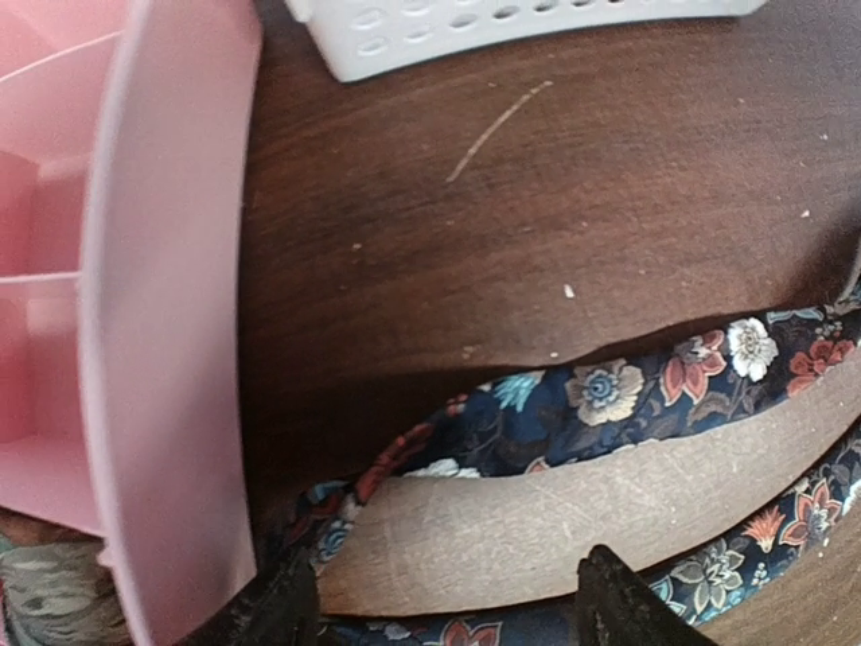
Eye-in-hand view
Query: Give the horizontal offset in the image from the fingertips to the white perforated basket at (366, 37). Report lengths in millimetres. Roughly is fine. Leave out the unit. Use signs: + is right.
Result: -24
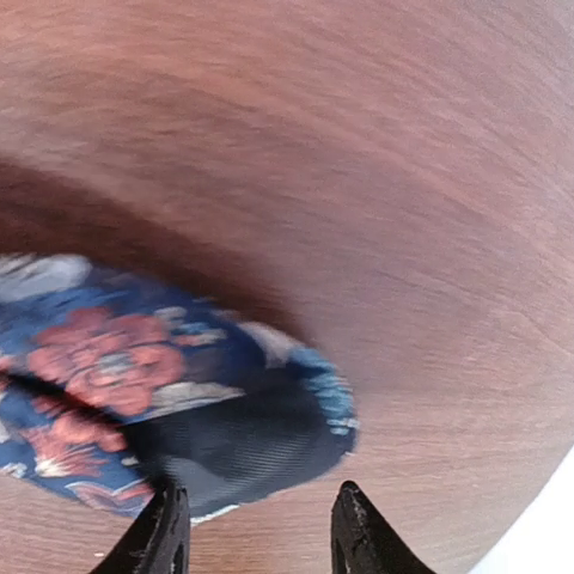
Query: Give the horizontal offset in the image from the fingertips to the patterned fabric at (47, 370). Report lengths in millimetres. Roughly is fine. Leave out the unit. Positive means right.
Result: -45
